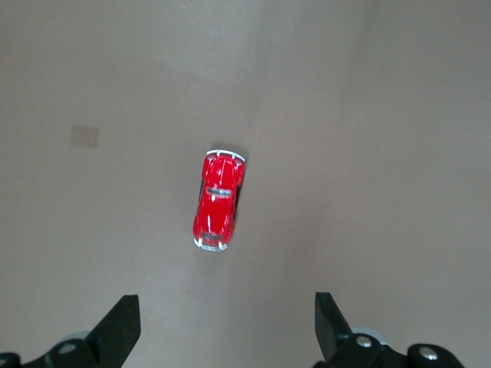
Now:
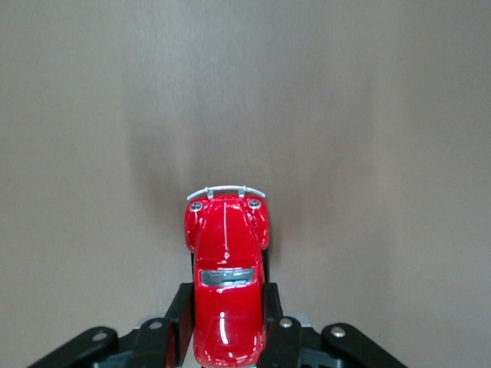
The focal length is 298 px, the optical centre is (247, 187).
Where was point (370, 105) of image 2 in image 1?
[277, 234]
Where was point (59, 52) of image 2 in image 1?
[144, 172]
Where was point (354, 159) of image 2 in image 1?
[263, 255]
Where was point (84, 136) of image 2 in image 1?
[144, 211]
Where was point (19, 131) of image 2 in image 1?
[114, 200]
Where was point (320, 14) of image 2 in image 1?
[266, 190]
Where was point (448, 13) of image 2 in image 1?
[322, 205]
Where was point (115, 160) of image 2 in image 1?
[155, 225]
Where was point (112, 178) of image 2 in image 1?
[151, 232]
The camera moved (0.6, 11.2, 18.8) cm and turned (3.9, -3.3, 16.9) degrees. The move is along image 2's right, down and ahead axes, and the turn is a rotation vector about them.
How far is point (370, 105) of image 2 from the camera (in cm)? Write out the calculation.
Match in image 1: (277, 234)
Lens distortion: small
Without the rotation = (277, 234) rotated by (-3.9, 3.3, -16.9) degrees = (310, 242)
Parallax in y = 242 - 105 = 137 px
Pixels from centre = 242 - 187 = 55 px
Depth = (focal length * move down - pixels from centre * move ahead) / parallax = (298 * 11.2 - 55 * 18.8) / 137 = (3337.6 - 1034) / 137 = 2303.6 / 137 = 16.8 cm
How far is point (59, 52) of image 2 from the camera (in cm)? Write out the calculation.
Match in image 1: (144, 172)
Lens distortion: small
Without the rotation = (144, 172) rotated by (-3.9, 3.3, -16.9) degrees = (165, 220)
Parallax in y = 220 - 52 = 168 px
Pixels from centre = 220 - 187 = 33 px
Depth = (focal length * move down - pixels from centre * move ahead) / parallax = (298 * 11.2 - 33 * 18.8) / 168 = (3337.6 - 620.4) / 168 = 2717.2 / 168 = 16.2 cm
